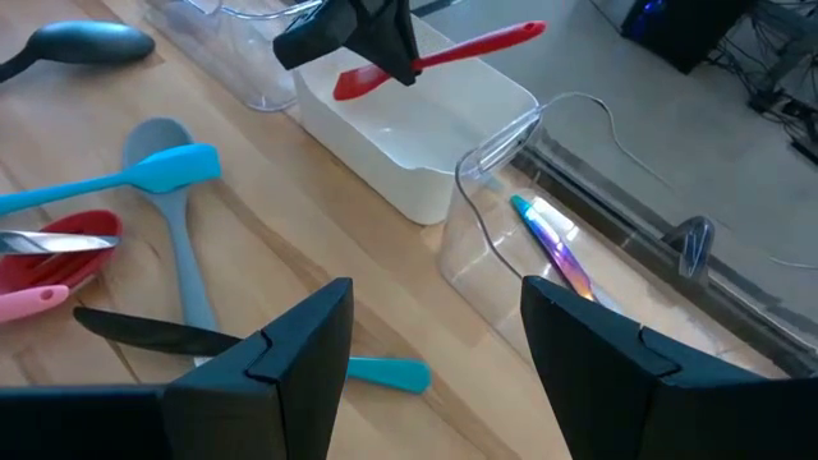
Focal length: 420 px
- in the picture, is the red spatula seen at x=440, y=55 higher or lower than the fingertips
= higher
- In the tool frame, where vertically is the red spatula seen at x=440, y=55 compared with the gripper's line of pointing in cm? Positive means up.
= 6.7
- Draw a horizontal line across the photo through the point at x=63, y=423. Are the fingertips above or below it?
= above
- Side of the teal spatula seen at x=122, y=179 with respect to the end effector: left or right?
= left
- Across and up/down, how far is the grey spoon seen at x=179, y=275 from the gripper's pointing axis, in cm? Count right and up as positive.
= [-17.1, -8.0]
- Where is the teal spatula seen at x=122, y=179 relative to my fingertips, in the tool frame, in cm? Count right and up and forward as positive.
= [-22.7, -2.1, 21.1]
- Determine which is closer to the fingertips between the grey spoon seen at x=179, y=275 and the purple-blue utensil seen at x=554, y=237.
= grey spoon
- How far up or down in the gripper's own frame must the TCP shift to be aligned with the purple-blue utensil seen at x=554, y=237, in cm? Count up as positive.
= -8.5
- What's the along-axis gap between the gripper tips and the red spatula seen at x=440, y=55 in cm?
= 25.8
